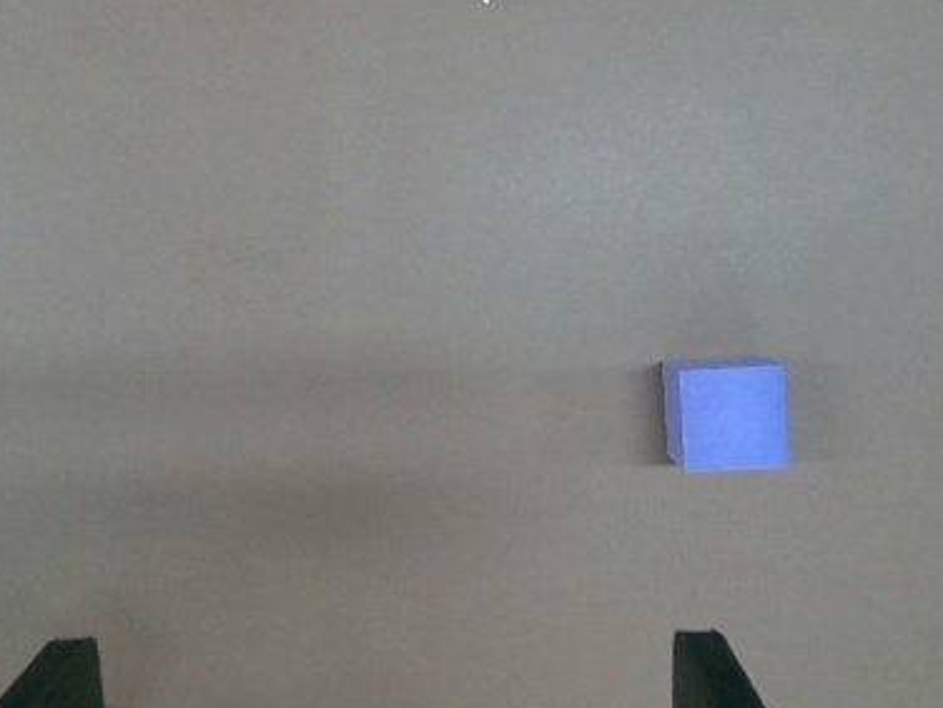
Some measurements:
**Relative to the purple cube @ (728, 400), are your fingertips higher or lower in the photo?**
Lower.

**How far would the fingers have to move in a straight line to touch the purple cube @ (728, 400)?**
0.426 m.

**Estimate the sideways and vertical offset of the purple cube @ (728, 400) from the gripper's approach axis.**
0.172 m to the right / 0.044 m down.

